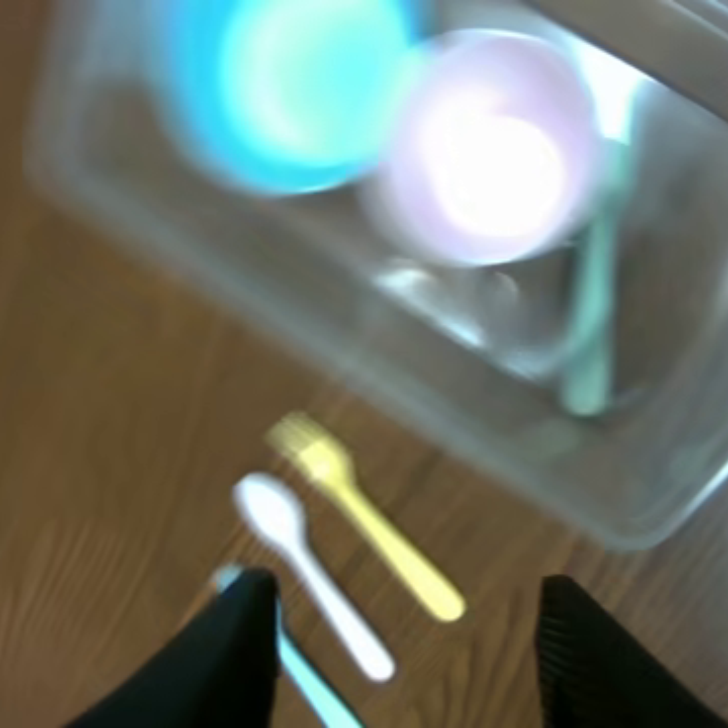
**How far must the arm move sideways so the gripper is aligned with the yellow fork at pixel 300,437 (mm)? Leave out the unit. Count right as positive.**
-69

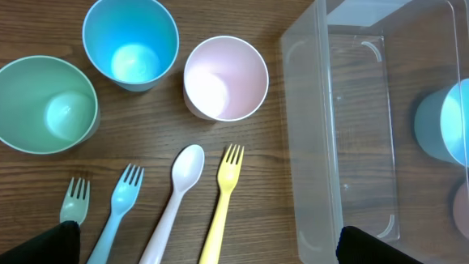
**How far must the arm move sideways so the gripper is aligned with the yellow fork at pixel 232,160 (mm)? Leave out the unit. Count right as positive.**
26

